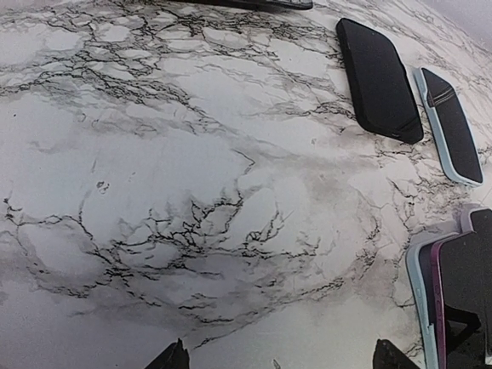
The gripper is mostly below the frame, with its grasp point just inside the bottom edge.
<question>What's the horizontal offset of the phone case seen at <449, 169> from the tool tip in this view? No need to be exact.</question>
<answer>17 centimeters right or so.</answer>
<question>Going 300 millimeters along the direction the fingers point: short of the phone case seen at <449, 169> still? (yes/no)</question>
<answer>No.</answer>
